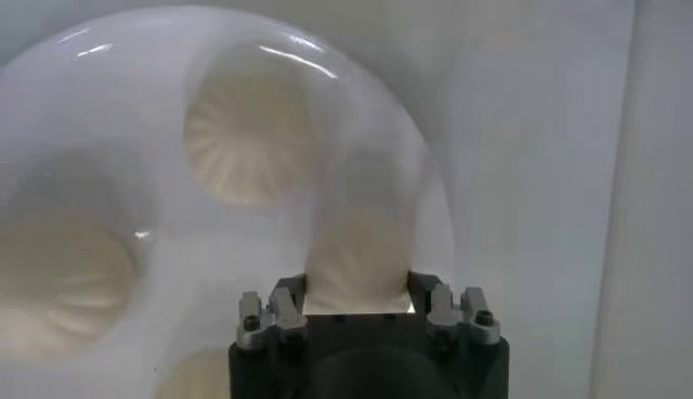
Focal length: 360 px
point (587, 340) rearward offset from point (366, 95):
3.6 inches
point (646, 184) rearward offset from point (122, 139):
3.9 inches
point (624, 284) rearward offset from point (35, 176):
4.8 inches
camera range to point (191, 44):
8.1 inches
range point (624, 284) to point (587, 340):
2.4 inches
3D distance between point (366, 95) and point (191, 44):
4.3 inches
